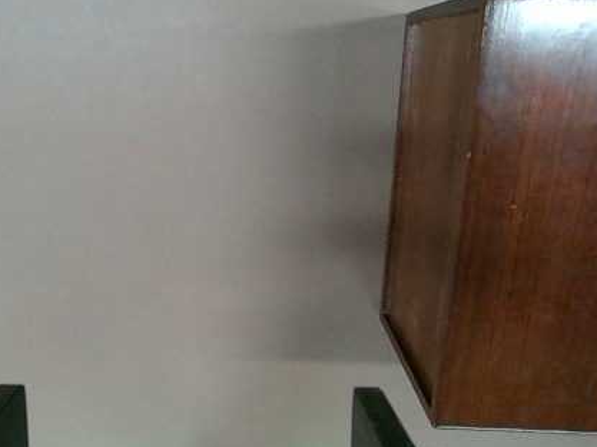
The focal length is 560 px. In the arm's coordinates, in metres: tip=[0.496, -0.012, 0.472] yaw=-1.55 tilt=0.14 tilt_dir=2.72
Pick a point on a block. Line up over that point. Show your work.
Block: at (528, 294)
Spot straight below the gripper: (240, 170)
Error right in the image ≈ 0.230 m
Error up in the image ≈ -0.067 m
Image right, in the arm's axes = (cos(yaw), sin(yaw)) = (cos(-1.55), sin(-1.55)) = (0.021, -1.000)
Image up, in the arm's axes = (-sin(yaw), cos(yaw)) = (1.000, 0.021)
Move = error right × image right + error up × image up = 0.230 × (0.021, -1.000) + (-0.067) × (1.000, 0.021) = (-0.062, -0.231) m
New position = tip + move = (0.496, -0.012) + (-0.062, -0.231) = (0.434, -0.243) m
Length of the move = √((-0.062)² + (-0.231)²) = 0.239 m
Lined up before the move (within 0.02 m)? 0.239 ≥ 0.02, so no
